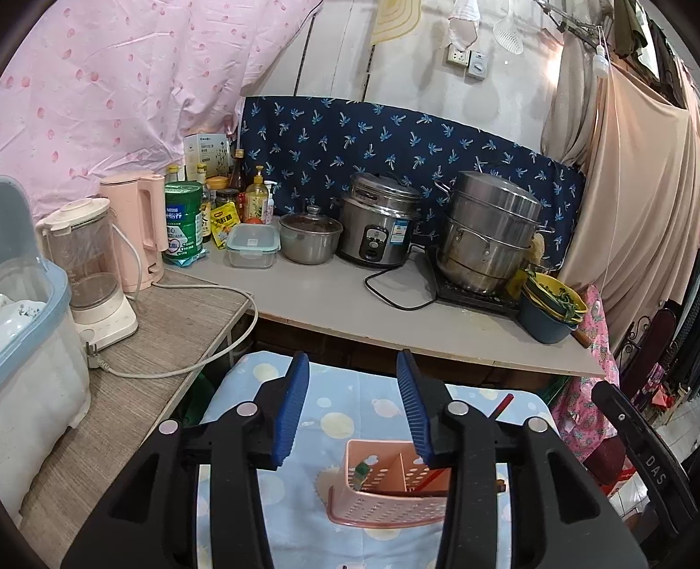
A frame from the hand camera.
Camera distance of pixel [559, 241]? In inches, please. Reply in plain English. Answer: From the lens, pixel [559, 241] is about 33.6 in away.
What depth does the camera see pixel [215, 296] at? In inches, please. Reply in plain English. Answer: The distance between the lens and pixel [215, 296] is 20.7 in.
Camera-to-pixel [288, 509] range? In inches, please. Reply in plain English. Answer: From where the picture was taken, pixel [288, 509] is about 10.1 in away.
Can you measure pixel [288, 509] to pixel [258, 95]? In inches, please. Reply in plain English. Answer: The distance separating pixel [288, 509] and pixel [258, 95] is roughly 52.5 in.
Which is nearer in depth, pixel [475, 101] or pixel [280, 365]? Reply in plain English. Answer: Comparing pixel [475, 101] with pixel [280, 365], the nearer to the camera is pixel [280, 365].
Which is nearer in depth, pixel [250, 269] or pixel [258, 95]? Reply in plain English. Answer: Comparing how far pixel [250, 269] and pixel [258, 95] are from the camera, the nearer is pixel [250, 269].
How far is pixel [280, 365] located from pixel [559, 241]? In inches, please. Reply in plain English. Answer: A string stretched from pixel [280, 365] to pixel [559, 241] would measure 42.8 in.
